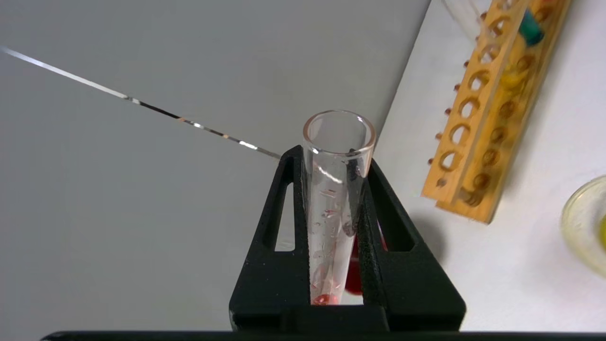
Roughly how far is the surface at (x=566, y=16) from the surface at (x=182, y=237) in the actual scene (millimeters)? Number only.
Answer: 534
Out of the nearly empty red-stained test tube and the surface at (x=55, y=17), which is closer in? If it isn't there, say 'missing'.
Answer: nearly empty red-stained test tube
